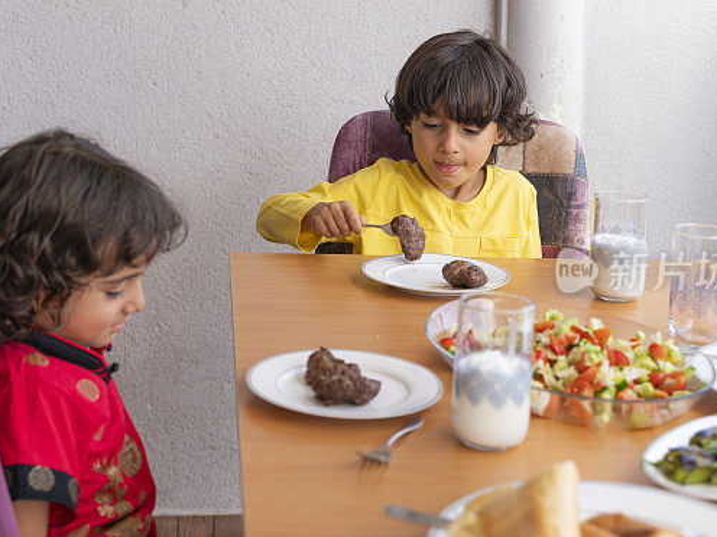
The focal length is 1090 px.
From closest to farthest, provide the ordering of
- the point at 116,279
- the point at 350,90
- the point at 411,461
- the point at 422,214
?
the point at 411,461 → the point at 116,279 → the point at 422,214 → the point at 350,90

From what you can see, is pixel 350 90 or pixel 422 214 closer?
pixel 422 214

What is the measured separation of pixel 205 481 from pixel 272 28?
1.21 meters

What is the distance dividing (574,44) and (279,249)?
93cm

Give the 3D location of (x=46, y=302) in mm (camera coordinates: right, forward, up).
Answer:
(-375, 1288, -41)

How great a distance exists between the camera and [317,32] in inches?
106

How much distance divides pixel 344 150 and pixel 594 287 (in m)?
0.78

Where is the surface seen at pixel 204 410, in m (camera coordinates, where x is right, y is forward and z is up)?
(-0.41, 2.86, -0.38)

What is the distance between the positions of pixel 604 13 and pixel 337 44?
71cm

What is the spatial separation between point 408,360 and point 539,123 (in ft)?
3.78

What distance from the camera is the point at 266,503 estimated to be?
3.32 ft

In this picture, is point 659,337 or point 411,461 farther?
point 659,337

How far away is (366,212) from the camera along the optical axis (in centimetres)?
227

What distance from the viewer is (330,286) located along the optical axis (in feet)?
5.92

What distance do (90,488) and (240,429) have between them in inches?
10.9

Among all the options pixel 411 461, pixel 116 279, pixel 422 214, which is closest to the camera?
pixel 411 461

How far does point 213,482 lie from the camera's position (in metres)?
2.90

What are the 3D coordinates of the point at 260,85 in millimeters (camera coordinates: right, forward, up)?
(-244, 2704, 457)

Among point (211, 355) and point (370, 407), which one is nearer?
point (370, 407)

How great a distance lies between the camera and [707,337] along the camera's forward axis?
1.53 m

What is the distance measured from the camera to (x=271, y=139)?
274 centimetres

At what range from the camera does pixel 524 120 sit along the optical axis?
226 centimetres

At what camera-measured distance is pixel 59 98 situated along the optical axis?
2.63 meters
